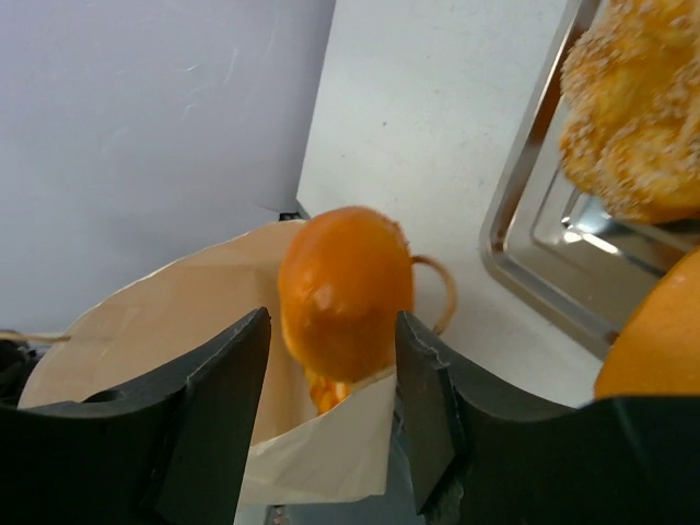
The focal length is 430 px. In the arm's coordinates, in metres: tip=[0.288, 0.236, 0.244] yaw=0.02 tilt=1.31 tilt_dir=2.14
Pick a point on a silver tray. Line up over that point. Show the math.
Silver tray: at (582, 267)
Where the gripper would land: (675, 314)
Gap right in the picture ≈ -0.058 m
Gap up in the picture ≈ 0.033 m
Picture right, in the arm's axes = (cos(yaw), sin(yaw)) = (cos(0.02), sin(0.02)) = (1.000, 0.020)
Picture up, in the arm's axes = (-sin(yaw), cos(yaw)) = (-0.020, 1.000)
Move = gap right × picture right + gap up × picture up = -0.058 × (1.000, 0.020) + 0.033 × (-0.020, 1.000) = (-0.059, 0.032) m
New position = tip + move = (0.288, 0.236) + (-0.059, 0.032) = (0.229, 0.268) m
Distance to move = √((-0.059)² + 0.032²) = 0.067 m
Already lined up (within 0.02 m)? 0.067 ≥ 0.02, so no
